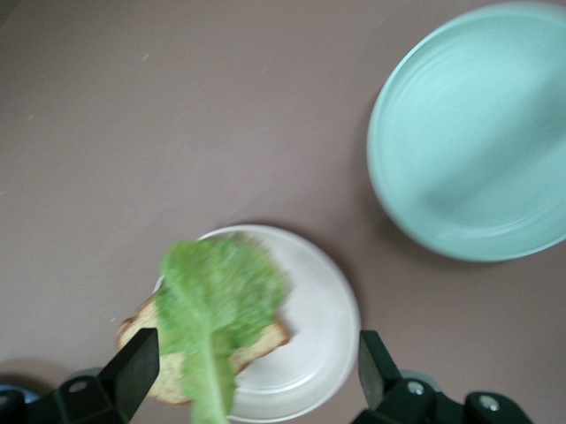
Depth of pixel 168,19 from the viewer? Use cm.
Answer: around 31.3 centimetres
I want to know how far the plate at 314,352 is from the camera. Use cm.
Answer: around 33.9 centimetres
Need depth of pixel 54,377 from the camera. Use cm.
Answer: around 38.5 centimetres
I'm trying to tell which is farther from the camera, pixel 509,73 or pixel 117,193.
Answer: pixel 117,193
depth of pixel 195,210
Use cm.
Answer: around 33.7 centimetres
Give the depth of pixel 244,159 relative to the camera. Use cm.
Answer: around 32.4 centimetres
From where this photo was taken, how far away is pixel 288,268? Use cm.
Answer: around 33.0 centimetres
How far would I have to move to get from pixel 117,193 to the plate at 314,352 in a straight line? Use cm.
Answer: around 25.4 centimetres
